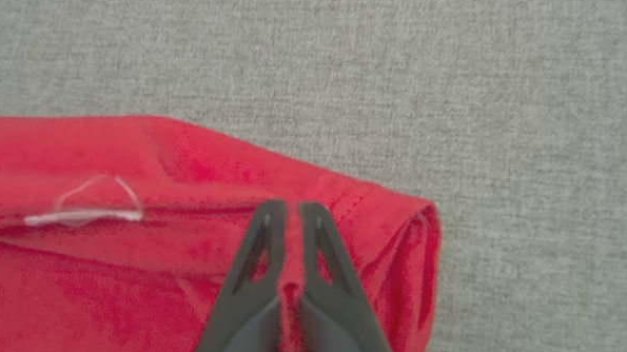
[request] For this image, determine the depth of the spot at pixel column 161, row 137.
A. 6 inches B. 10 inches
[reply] A
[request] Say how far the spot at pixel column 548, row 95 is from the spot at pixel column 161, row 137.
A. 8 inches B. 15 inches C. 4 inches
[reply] C
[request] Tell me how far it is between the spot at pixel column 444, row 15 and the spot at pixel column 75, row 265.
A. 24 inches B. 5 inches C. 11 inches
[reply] B
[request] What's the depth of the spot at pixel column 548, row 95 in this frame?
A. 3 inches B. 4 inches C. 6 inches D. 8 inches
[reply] C
